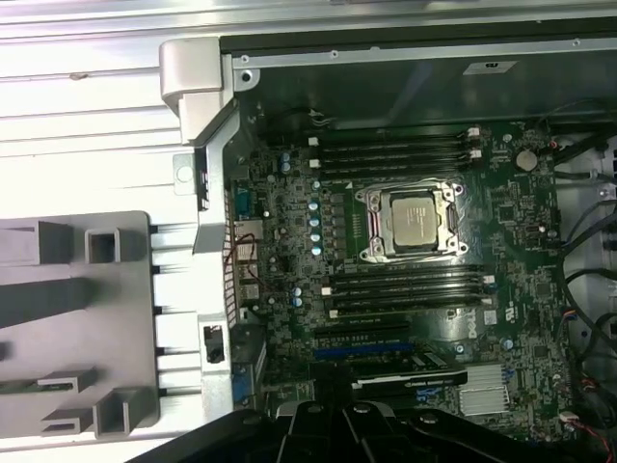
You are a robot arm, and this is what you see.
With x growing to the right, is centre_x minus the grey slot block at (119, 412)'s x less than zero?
no

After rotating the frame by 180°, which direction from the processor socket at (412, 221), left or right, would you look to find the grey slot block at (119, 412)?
right

